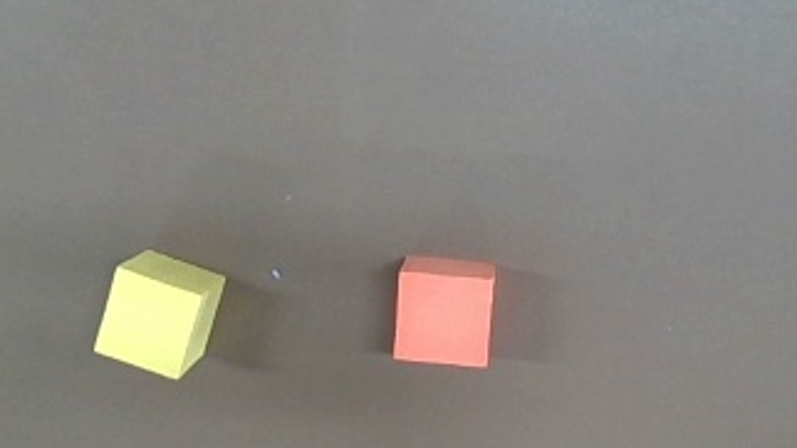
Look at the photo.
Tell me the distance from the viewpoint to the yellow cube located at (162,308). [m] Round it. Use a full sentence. The depth of the yellow cube located at (162,308) is 0.63 metres.
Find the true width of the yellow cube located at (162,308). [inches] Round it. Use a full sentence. The breadth of the yellow cube located at (162,308) is about 3 inches.
